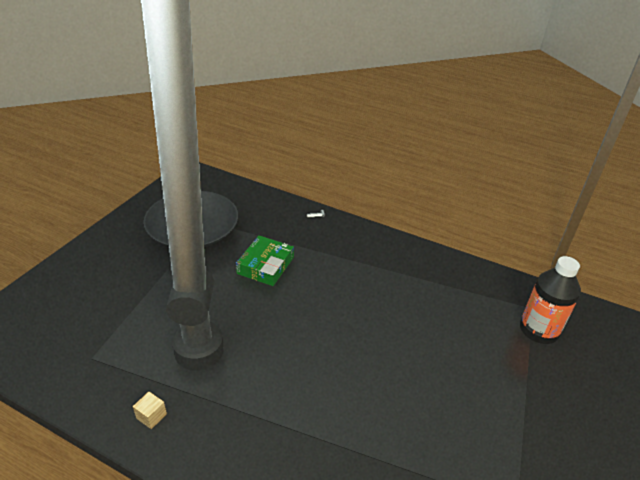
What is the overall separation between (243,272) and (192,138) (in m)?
0.401

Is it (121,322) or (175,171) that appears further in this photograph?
(121,322)

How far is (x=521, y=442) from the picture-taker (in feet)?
2.406

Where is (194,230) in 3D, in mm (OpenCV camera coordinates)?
(-150, -11, 657)

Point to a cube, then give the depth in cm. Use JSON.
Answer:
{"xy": [149, 410], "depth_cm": 71.7}

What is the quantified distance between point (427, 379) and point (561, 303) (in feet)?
0.744

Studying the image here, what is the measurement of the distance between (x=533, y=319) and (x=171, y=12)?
672 millimetres

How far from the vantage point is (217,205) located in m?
1.078

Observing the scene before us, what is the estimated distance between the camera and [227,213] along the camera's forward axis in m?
1.060

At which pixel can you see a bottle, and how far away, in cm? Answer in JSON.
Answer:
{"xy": [551, 302], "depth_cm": 81.4}

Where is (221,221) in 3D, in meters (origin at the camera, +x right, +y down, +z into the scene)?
(-0.189, -0.036, 1.057)

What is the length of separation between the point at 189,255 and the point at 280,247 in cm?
31.3

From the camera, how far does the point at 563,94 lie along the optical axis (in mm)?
3801

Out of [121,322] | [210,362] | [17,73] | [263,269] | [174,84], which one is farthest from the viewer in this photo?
[17,73]

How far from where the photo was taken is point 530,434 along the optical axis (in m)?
0.745

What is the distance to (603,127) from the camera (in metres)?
3.445

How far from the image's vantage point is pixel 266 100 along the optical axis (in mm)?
3529

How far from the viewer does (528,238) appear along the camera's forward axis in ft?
8.363

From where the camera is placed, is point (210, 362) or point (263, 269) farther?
point (263, 269)
